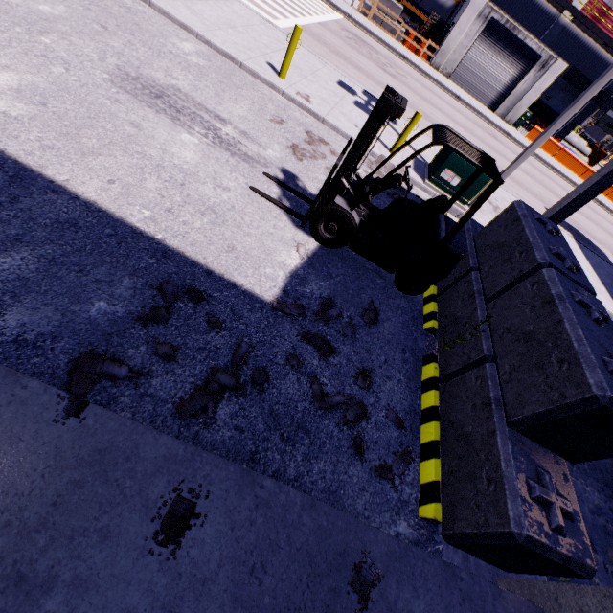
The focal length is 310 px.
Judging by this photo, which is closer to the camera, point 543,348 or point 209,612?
point 209,612

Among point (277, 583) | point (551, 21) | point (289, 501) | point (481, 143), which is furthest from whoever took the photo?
point (551, 21)

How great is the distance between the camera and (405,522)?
125 inches

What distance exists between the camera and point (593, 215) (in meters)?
21.2

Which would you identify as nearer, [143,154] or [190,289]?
[190,289]

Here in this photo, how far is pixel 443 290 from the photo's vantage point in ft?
19.5

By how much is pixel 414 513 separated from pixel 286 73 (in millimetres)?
10221

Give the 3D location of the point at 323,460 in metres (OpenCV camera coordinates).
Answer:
(0.17, 1.59, 3.17)

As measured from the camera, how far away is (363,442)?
11.5 feet

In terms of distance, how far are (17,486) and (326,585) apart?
2251 millimetres

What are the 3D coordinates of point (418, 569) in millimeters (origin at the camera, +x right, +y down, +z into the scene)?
(948, 2233, 2604)

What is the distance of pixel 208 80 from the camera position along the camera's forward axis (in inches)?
269

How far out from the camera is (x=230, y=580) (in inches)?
81.2

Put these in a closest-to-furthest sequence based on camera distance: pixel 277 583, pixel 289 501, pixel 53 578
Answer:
pixel 53 578
pixel 277 583
pixel 289 501

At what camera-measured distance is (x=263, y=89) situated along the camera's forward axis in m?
7.92

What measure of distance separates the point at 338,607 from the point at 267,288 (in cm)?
319

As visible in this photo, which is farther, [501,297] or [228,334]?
[501,297]

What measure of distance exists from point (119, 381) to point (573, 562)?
4408mm

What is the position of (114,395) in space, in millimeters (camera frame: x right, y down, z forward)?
(-1680, 775, 2682)

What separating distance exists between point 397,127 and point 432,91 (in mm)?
13704

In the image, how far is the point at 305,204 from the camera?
5.73m

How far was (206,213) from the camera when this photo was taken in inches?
175

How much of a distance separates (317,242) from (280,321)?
1892mm
